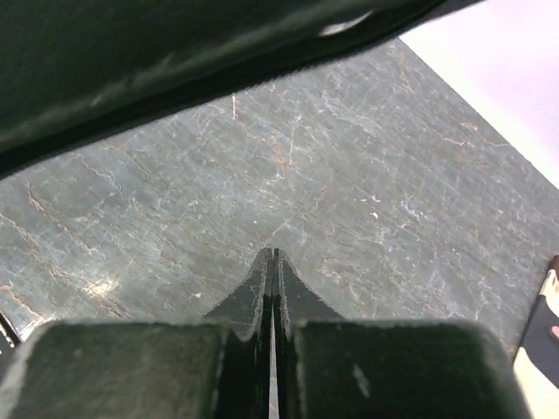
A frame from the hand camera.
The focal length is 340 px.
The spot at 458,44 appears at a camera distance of 59.5 centimetres.
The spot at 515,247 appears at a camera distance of 48.3 centimetres.
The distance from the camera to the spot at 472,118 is 59.3 centimetres.
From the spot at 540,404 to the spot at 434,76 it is 51.6 centimetres.
